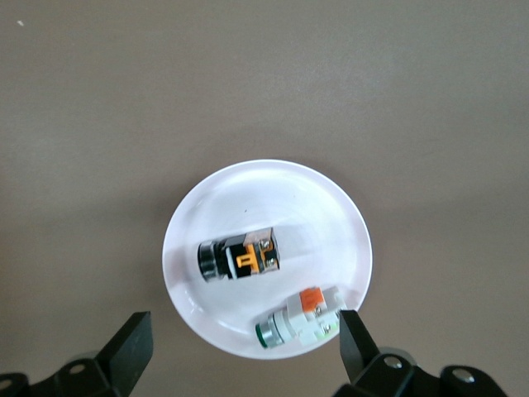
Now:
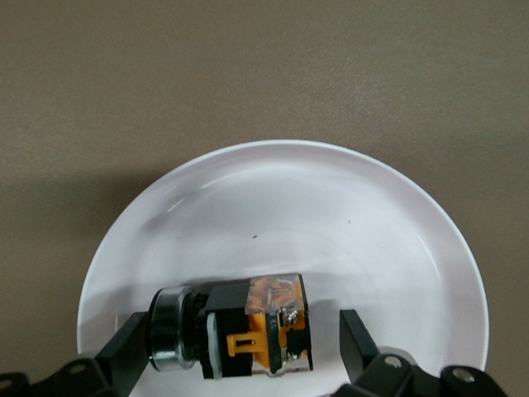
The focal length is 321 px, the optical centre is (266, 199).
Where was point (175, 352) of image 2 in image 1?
[214, 271]
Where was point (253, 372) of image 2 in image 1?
[251, 273]
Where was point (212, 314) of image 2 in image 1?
[228, 248]
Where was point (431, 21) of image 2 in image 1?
[322, 86]
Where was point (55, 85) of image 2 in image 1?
[131, 146]
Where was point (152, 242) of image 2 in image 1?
[192, 221]
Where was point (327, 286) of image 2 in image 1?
[288, 232]
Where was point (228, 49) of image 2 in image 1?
[218, 115]
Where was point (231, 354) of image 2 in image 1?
[239, 266]
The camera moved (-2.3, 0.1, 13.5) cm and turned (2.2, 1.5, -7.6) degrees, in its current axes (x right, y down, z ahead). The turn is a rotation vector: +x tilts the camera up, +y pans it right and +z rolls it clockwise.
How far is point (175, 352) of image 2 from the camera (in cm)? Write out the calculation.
Match in image 1: (214, 271)
Lens distortion: small
With the camera's turn undone = (214, 271) rotated by (-2.2, -1.5, 7.6) degrees = (195, 276)
Disparity in y = 276 - 352 = -76 px
Pixels from centre = 276 - 199 = 77 px
Depth = (focal length * move down - pixels from centre * move ahead) / disparity = (321 * 0.1 - 77 * 13.5) / (-76) = (32.1 - 1039.5) / (-76) = -1007.4 / (-76) = 13.3 cm
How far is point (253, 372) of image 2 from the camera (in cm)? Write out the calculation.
Match in image 1: (251, 273)
Lens distortion: small
With the camera's turn undone = (251, 273) rotated by (-2.2, -1.5, 7.6) degrees = (232, 283)
Disparity in y = 283 - 372 = -89 px
Pixels from centre = 283 - 199 = 84 px
Depth = (focal length * move down - pixels from centre * move ahead) / disparity = (321 * 0.1 - 84 * 13.5) / (-89) = (32.1 - 1134) / (-89) = -1101.9 / (-89) = 12.4 cm
